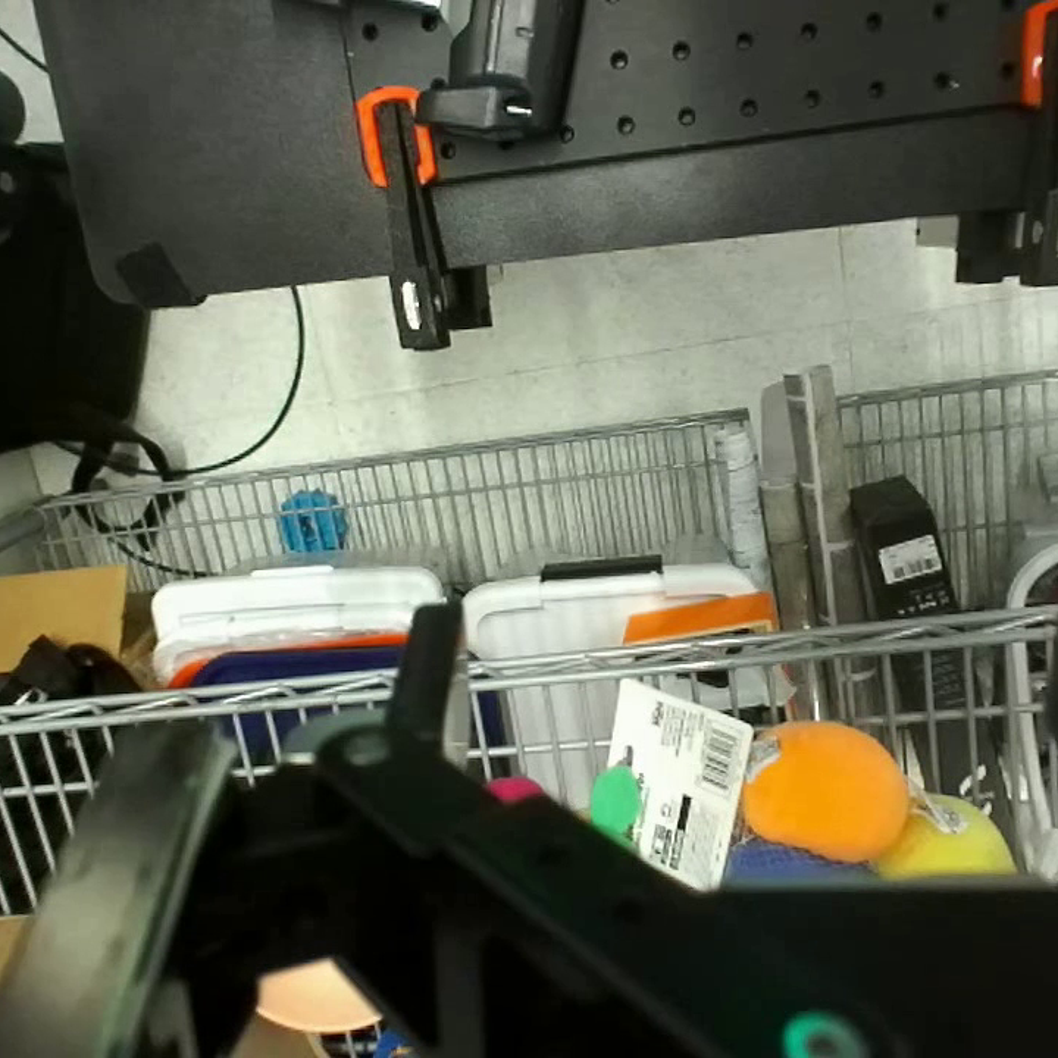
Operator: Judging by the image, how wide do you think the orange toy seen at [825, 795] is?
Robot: 7.7 cm
